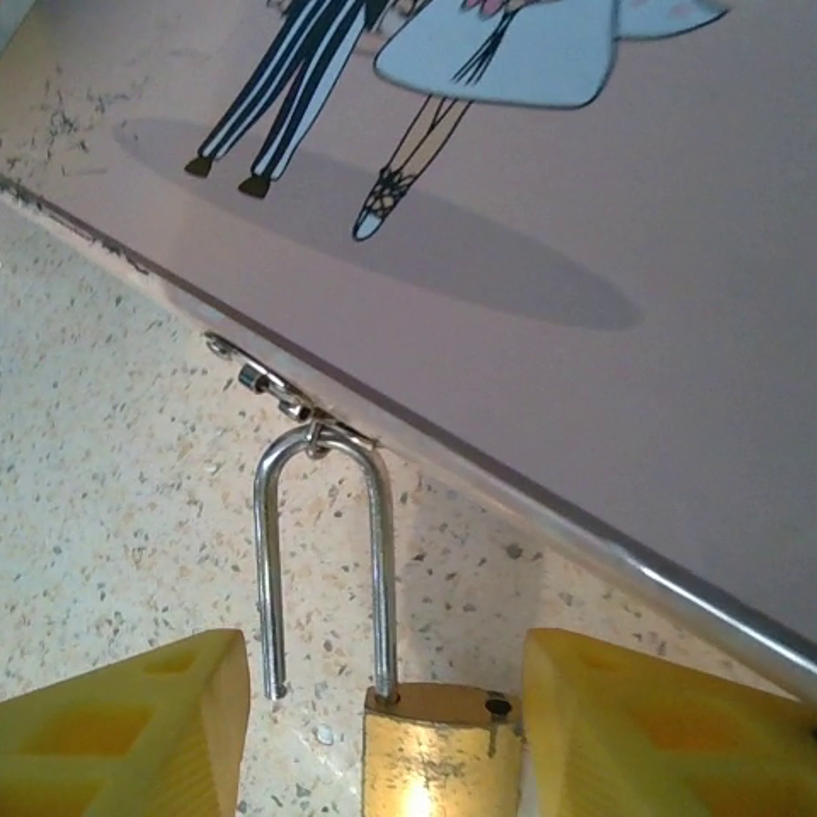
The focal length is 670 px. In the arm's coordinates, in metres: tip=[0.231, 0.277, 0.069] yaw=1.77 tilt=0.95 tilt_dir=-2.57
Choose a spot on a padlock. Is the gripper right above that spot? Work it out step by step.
Padlock: pixel (443, 749)
Where the gripper would land: (491, 673)
Offset right in the picture: about -0.006 m
Offset up in the picture: about -0.012 m
Picture right, in the arm's axes = (cos(yaw), sin(yaw)) = (cos(1.77), sin(1.77)) = (-0.198, 0.980)
Picture up, in the arm's axes = (-sin(yaw), cos(yaw)) = (-0.980, -0.198)
Move = offset right * picture right + offset up * picture up = -0.006 * (-0.198, 0.980) + (-0.012) * (-0.980, -0.198) = (0.013, -0.004) m
Goal = tip + move = (0.231, 0.277) + (0.013, -0.004) = (0.244, 0.273) m
Length of the move = sqrt(0.013^2 + (-0.004)^2) = 0.014 m
Lined up (within 0.02 m)? 0.014 < 0.02, so yes
